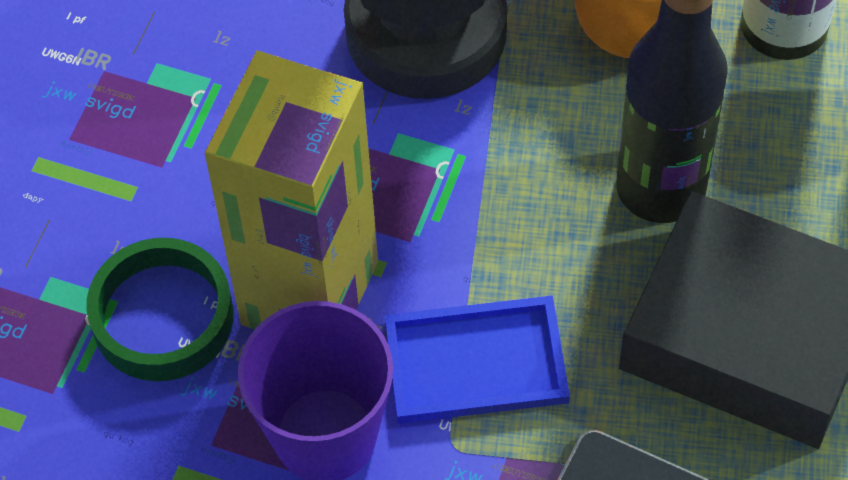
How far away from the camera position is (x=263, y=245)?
1.27 m

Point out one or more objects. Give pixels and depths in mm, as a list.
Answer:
- box (745,320): 1318 mm

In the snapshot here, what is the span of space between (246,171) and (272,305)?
160 mm

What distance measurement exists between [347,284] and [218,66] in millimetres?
225

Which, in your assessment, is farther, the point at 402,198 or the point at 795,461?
the point at 402,198

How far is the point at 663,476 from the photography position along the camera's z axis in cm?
131.4

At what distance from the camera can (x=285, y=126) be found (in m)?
1.20

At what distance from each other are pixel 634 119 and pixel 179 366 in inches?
12.70

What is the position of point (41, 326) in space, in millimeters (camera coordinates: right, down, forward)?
(-246, 56, 1384)

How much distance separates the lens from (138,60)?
148.4 cm

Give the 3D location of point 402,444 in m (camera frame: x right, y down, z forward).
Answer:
(-0.013, 0.127, 1.338)

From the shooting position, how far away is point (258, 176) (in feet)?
3.93

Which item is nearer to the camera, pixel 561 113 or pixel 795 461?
pixel 795 461

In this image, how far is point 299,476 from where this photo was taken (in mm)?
1327

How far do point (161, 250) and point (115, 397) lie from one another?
100 mm

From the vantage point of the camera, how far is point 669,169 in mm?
1351

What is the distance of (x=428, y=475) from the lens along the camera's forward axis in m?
1.33

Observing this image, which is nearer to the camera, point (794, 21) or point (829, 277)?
point (829, 277)
